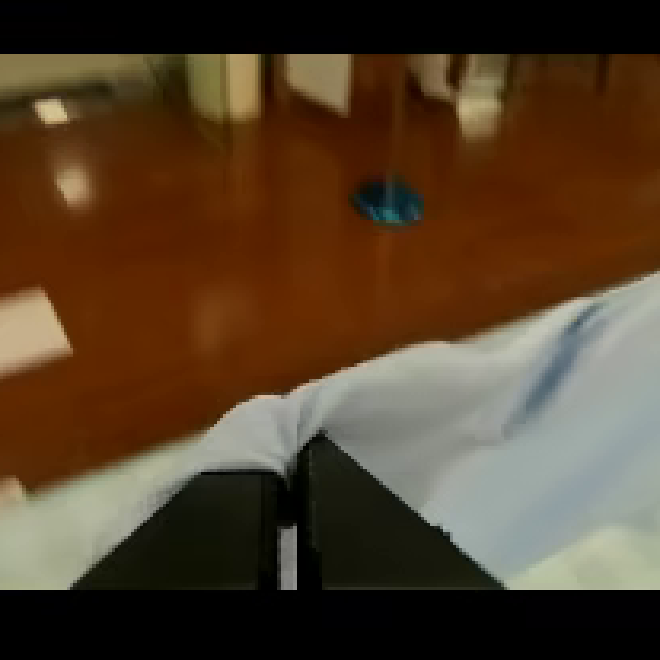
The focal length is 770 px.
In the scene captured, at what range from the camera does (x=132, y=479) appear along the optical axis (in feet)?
2.589

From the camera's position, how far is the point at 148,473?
2.608 ft

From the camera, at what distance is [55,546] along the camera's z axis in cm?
73.3

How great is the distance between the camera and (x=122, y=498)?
76.9 cm

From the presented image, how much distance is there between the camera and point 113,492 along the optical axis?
0.778 m

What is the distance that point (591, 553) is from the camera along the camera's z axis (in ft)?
2.557

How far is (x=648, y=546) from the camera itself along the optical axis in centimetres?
79.0

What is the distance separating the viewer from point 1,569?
0.712m
